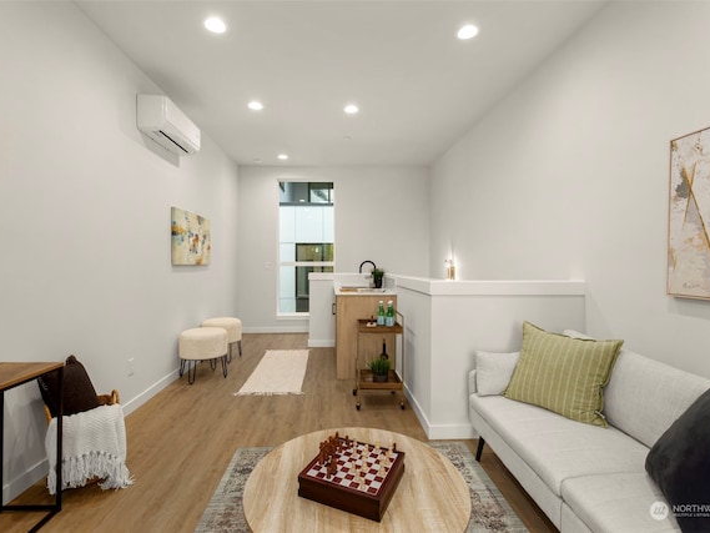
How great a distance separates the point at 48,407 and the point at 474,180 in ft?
14.5

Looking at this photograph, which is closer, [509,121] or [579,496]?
[579,496]

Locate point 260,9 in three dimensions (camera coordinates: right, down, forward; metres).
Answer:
(-0.64, -1.71, 2.33)

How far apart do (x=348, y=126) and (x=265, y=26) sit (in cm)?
199

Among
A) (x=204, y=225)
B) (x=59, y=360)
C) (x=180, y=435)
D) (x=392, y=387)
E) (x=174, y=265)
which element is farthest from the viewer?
(x=204, y=225)

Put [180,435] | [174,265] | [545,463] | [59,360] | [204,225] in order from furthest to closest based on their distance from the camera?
[204,225] → [174,265] → [180,435] → [59,360] → [545,463]

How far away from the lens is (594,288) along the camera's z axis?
2.45 m

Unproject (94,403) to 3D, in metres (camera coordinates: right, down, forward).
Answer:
(-1.55, 0.81, 2.04)

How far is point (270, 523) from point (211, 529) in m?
0.79

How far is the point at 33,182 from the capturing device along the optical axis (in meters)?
1.97

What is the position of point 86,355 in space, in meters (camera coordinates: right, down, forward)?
(-1.87, 0.62, 2.40)

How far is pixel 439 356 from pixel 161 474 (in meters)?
1.88

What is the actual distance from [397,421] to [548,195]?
7.14ft

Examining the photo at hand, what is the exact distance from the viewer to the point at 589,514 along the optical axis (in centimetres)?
123

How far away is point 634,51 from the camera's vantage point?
2149 mm

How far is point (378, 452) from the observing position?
143 centimetres

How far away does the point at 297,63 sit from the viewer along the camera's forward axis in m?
2.98

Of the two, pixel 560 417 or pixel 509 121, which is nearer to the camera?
pixel 560 417

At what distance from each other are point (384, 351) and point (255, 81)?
279 cm

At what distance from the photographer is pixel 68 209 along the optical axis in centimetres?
222

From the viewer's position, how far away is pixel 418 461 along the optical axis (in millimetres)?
1458

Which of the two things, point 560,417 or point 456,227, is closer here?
point 560,417

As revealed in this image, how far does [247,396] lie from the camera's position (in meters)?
3.28
